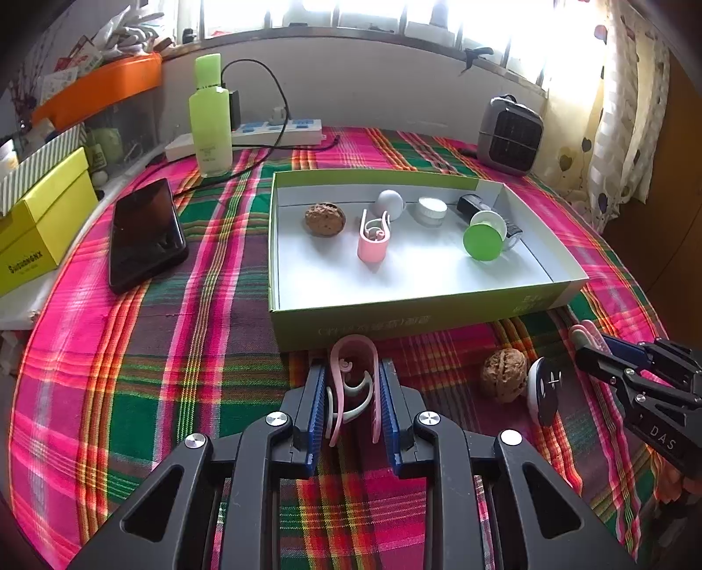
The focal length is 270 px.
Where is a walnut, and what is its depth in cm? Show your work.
Position in the image: (324, 219)
Endpoints: (305, 220), (345, 220)
Size in the image = 345 - 305 = 40 px
Physical size ≈ 3.0 cm
Distance from the camera = focal length · physical size / size in the image = 270 · 3.0 / 40 = 20.2 cm
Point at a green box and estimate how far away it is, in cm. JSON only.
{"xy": [395, 320], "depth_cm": 13.4}
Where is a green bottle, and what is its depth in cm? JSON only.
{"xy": [210, 118], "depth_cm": 22.0}
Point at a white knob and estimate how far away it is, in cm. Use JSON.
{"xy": [390, 204], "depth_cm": 21.1}
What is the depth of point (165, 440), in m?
0.10
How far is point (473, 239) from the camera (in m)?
0.20
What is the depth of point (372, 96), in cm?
46.0
